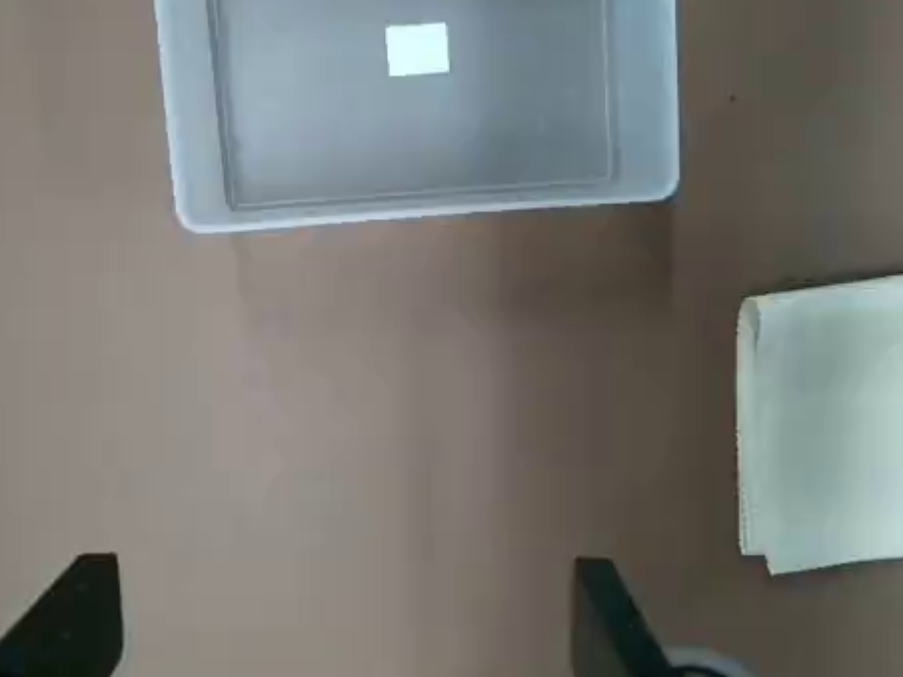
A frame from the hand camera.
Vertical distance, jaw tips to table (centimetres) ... 45
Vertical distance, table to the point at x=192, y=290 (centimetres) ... 0
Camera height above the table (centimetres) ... 60
